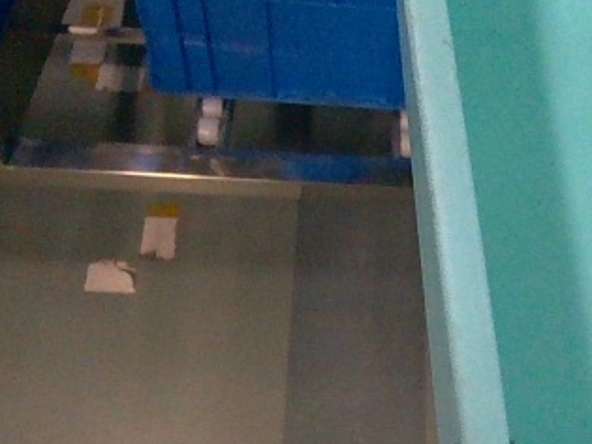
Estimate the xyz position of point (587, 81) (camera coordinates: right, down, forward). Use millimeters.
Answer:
(67, -33, 172)

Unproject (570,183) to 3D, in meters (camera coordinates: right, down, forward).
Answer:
(0.061, -0.009, 0.166)

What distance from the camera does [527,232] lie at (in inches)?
6.43

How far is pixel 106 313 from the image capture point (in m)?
1.04

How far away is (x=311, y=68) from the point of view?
2.732ft

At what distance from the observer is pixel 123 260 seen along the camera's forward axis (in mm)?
1081

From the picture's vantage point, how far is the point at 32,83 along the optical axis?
979 mm

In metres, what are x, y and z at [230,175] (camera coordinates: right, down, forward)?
(-0.067, -0.047, 0.832)

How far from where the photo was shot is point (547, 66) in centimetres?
17.4

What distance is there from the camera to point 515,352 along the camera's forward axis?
0.15 meters

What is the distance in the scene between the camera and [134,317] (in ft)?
3.40

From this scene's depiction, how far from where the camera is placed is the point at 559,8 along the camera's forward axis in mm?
178
